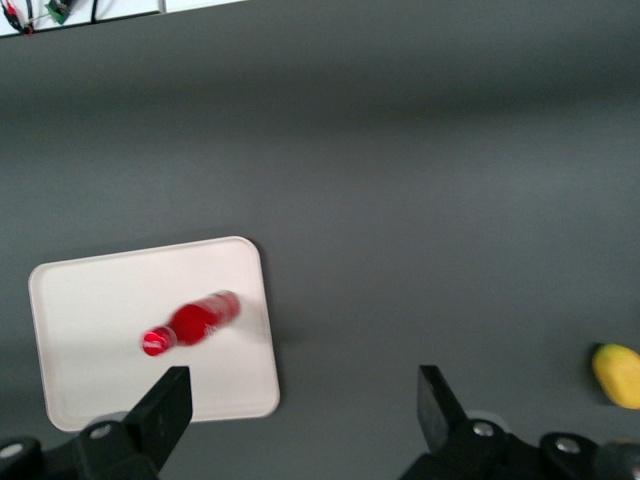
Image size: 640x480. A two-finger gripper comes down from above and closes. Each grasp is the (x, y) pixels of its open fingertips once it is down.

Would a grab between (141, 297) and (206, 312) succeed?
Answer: No

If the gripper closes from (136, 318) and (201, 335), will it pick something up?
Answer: Yes

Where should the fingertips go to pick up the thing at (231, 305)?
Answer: [[168, 314], [180, 353]]

